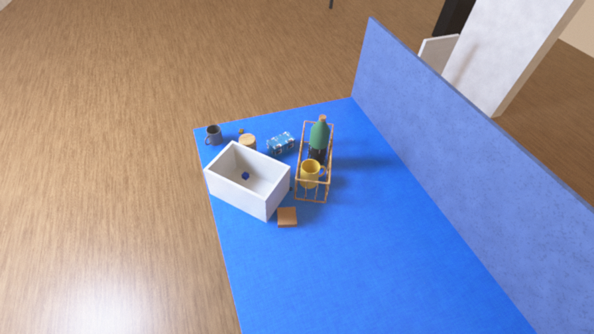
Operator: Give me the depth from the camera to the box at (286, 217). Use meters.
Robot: About 1.28 m from the camera.
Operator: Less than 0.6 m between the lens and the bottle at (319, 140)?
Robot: Nope
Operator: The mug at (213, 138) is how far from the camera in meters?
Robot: 1.52 m, roughly.
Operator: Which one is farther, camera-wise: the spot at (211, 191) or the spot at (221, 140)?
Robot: Farther: the spot at (221, 140)
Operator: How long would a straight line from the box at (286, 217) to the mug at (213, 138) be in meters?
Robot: Estimated: 0.57 m.
